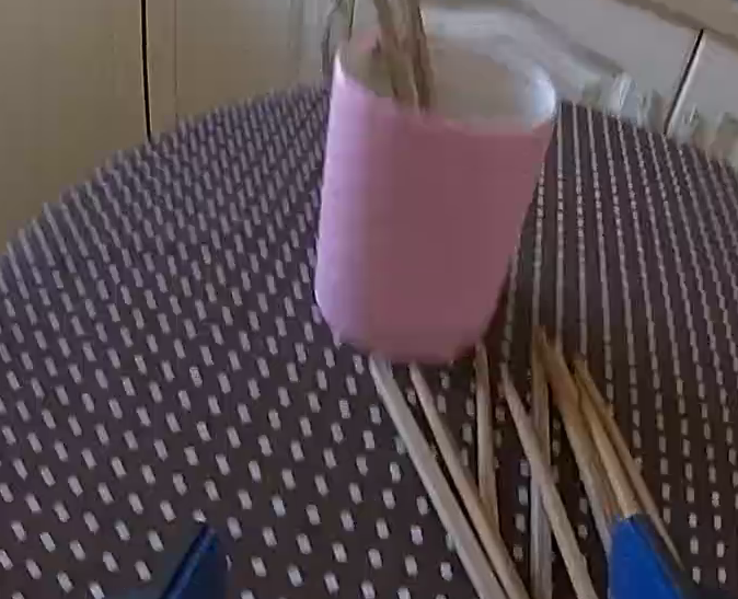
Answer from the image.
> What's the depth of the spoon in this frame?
no spoon in view
> From the camera, how far is the pink cup?
0.226 m
> The spot at pixel (x=682, y=423) and the round dotted table at pixel (x=192, y=414): distance?
0.204 m
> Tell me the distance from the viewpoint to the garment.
not in frame
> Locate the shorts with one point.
can't see any shorts
